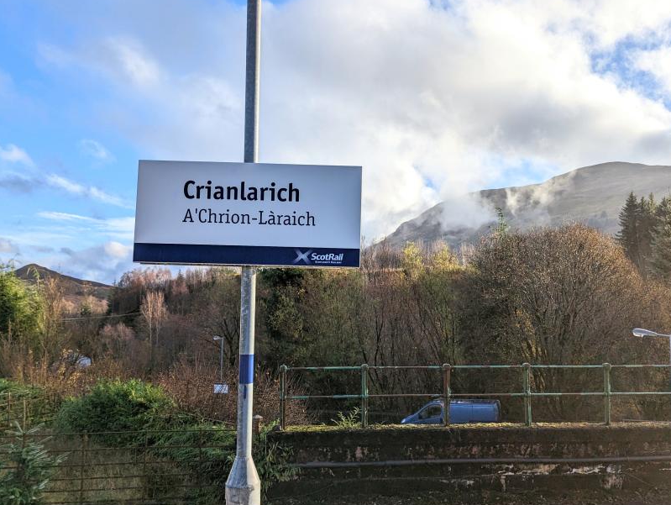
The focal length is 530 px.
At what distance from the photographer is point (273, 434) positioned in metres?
8.04

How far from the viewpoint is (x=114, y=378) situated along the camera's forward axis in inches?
711

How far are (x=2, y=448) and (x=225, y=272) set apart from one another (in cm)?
3957

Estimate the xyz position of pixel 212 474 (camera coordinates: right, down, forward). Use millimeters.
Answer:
(-2172, 3937, 9424)

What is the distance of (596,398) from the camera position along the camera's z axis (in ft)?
80.5

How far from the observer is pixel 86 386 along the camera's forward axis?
17231mm

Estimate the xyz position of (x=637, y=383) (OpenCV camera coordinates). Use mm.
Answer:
(13543, 5876, 23507)

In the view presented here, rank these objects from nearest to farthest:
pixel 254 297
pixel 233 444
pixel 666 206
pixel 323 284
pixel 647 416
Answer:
pixel 254 297 → pixel 233 444 → pixel 647 416 → pixel 323 284 → pixel 666 206

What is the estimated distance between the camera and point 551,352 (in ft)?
86.0

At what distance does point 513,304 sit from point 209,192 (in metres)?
25.1

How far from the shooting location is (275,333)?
35548mm

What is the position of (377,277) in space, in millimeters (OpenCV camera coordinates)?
(3037, 1838, 38438)

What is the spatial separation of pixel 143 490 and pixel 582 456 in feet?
25.5

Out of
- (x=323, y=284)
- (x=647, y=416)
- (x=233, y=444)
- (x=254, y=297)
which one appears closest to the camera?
(x=254, y=297)

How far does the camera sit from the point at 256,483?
476cm

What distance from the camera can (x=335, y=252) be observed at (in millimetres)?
5402

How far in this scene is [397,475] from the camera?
26.5ft

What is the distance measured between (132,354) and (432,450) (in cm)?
4001

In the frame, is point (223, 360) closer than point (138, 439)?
No

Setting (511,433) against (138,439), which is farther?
(138,439)

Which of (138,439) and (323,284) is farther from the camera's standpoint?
(323,284)

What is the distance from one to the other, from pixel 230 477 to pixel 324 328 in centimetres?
3072

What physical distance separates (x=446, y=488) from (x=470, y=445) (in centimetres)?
74
